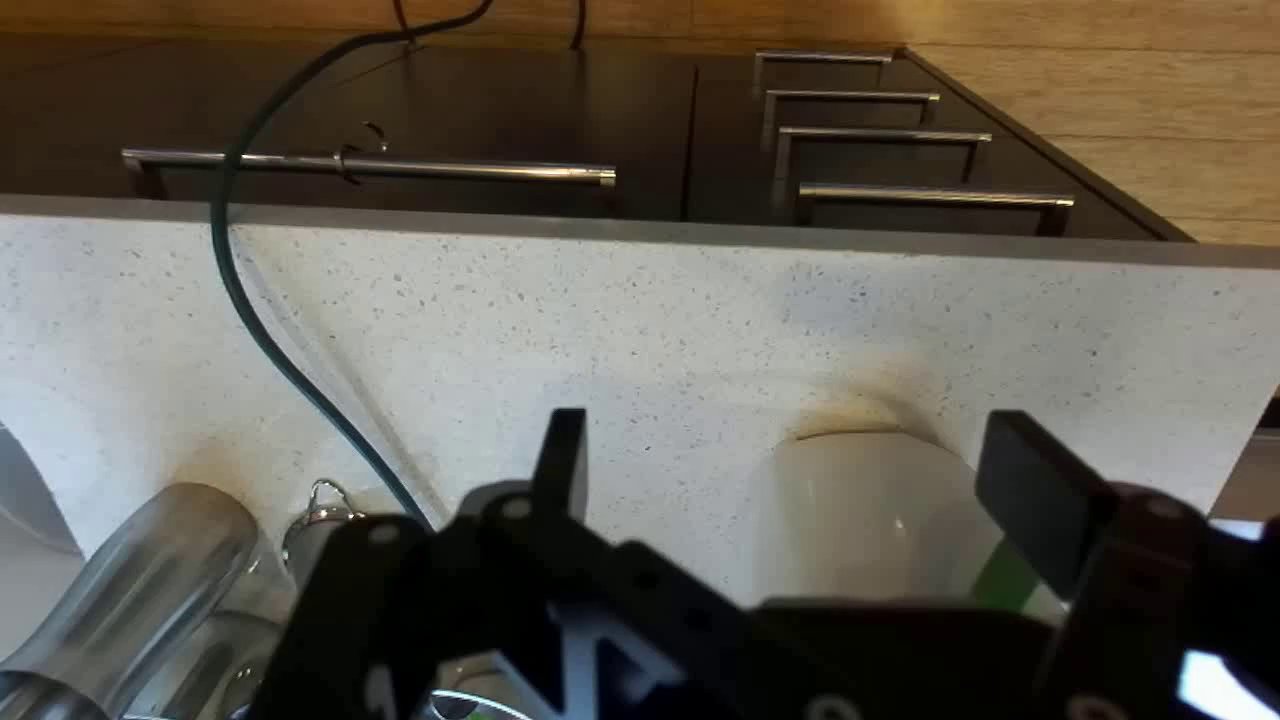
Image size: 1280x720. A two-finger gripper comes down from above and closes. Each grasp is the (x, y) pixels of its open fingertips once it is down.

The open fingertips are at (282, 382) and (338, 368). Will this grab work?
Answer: Yes

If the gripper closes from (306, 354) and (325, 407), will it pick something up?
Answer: No

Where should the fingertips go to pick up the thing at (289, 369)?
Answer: [[259, 365], [328, 341]]

